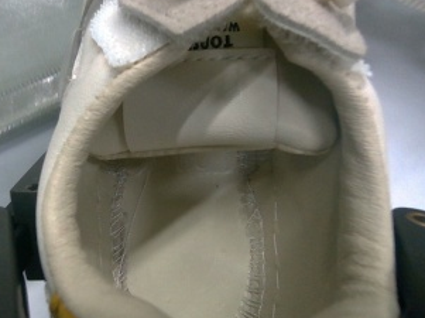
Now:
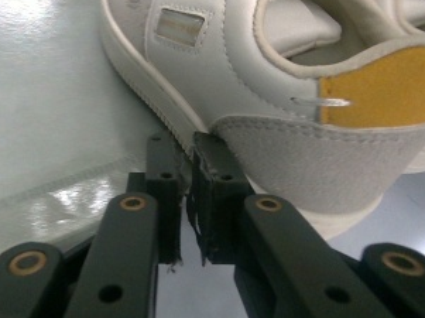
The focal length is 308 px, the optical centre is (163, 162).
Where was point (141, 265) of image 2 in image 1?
on the gripper
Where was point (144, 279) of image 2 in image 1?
on the gripper
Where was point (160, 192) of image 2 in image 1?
on the gripper
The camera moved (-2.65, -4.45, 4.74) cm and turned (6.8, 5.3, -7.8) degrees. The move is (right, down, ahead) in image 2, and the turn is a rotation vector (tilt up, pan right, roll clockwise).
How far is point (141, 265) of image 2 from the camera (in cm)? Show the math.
In image 1: it moves with the camera, so can't triangulate
Estimated depth ~ 5.7 cm
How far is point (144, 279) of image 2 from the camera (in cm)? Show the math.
In image 1: it moves with the camera, so can't triangulate
Estimated depth ~ 5.4 cm
